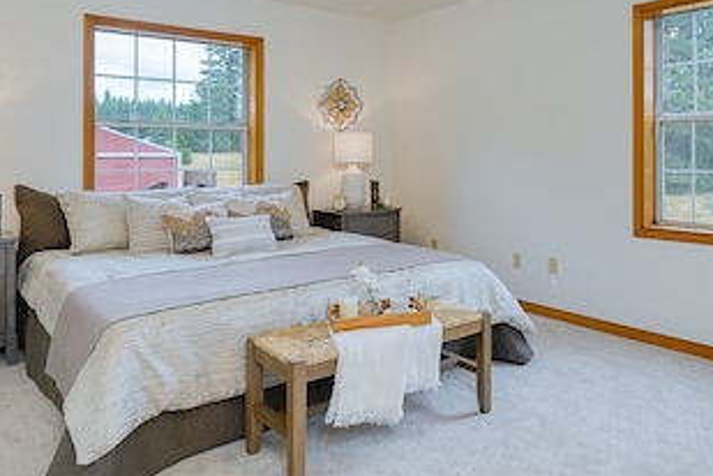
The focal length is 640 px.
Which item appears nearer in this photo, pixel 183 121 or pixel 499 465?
pixel 499 465

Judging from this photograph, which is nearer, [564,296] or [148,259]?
[148,259]

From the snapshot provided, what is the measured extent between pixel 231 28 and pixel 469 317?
120 inches

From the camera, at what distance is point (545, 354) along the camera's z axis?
3751mm

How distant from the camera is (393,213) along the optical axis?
529 cm

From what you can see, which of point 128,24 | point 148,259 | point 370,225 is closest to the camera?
point 148,259

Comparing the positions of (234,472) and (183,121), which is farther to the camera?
(183,121)

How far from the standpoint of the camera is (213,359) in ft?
8.63

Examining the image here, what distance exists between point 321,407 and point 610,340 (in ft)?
7.21

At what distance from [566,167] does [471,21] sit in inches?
57.4

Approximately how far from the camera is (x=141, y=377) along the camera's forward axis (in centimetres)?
244

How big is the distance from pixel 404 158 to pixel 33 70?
298cm

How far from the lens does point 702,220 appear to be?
3726 mm

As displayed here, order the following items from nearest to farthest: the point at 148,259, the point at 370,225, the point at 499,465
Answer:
the point at 499,465 < the point at 148,259 < the point at 370,225

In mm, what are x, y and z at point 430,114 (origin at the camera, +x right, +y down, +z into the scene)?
(643, -1076, 5363)

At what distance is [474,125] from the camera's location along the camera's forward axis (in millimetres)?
4955

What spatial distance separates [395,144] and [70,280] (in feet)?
10.9

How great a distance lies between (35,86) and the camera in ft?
13.5

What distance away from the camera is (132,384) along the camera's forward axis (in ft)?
7.90

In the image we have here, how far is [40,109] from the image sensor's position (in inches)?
163

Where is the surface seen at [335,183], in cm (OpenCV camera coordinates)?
(-16, -49, 550)

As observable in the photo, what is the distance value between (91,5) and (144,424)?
2968mm

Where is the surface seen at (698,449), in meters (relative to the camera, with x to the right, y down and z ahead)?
(1.36, 0.82, 2.59)
